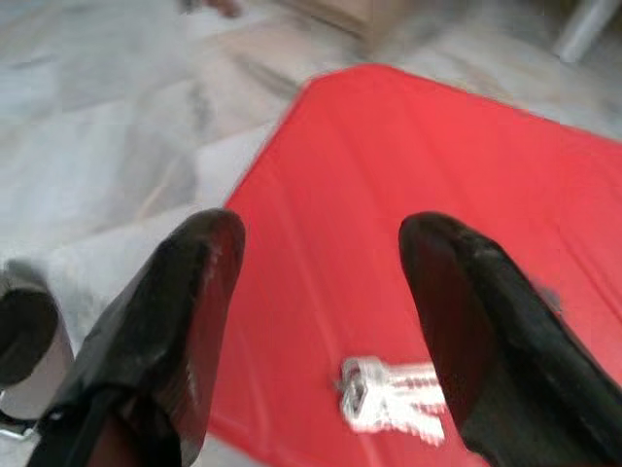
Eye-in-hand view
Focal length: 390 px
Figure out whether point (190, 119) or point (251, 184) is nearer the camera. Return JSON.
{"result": "point (251, 184)"}
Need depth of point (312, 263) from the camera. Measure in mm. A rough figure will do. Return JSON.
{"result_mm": 214}
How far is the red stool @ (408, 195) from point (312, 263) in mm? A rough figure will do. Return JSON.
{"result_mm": 72}
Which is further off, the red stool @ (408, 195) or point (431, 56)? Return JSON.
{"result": "point (431, 56)"}
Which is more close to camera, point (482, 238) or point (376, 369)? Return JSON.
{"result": "point (482, 238)"}
